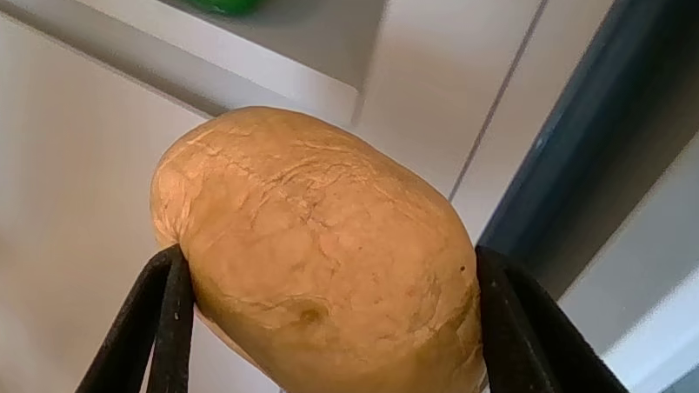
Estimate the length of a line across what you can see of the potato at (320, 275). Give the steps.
Physical size ≈ 5.1 cm
Edges: (247, 360), (411, 171)
Size in the image = √((411 - 247)² + (360 - 171)²) = 250 px
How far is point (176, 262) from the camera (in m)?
0.112
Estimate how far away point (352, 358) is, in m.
0.103
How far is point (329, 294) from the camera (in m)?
0.101
